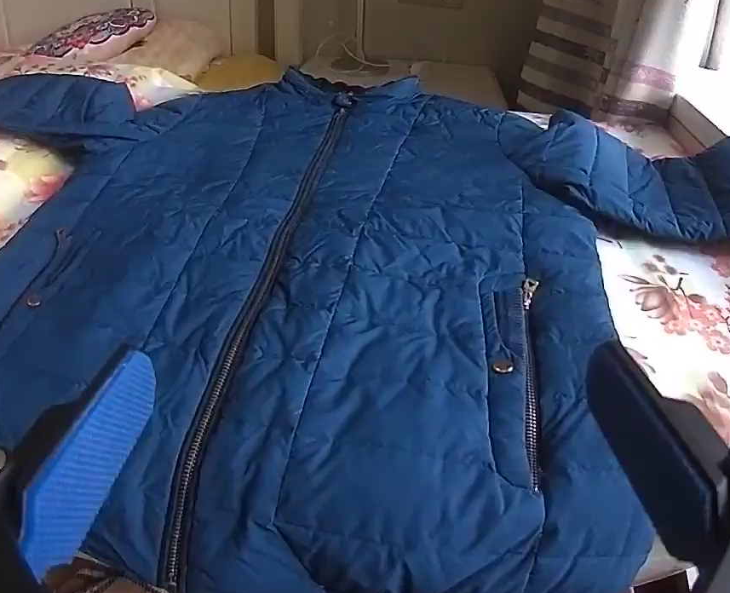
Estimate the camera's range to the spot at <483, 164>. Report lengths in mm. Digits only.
519
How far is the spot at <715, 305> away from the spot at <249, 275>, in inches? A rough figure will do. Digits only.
16
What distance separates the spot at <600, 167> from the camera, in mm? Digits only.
499
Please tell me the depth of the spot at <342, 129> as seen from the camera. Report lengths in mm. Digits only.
591
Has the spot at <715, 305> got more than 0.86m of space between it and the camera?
No
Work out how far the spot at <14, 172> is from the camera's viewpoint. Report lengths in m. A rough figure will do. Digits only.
0.49
